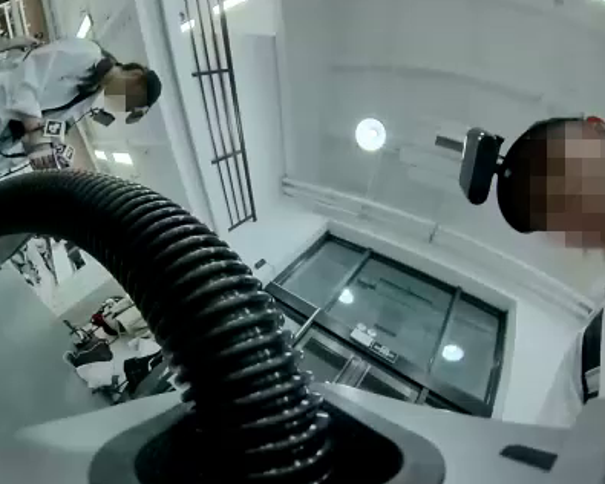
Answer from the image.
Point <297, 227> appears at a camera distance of 174.4in.
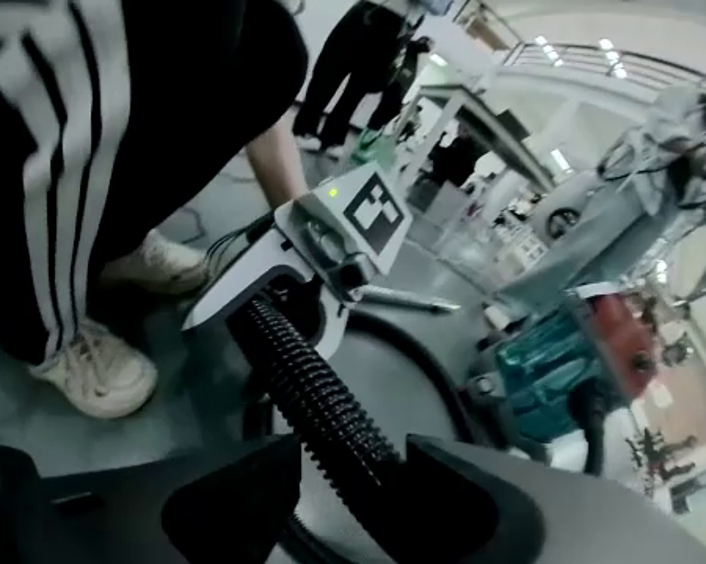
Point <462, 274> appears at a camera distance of 44.6in.
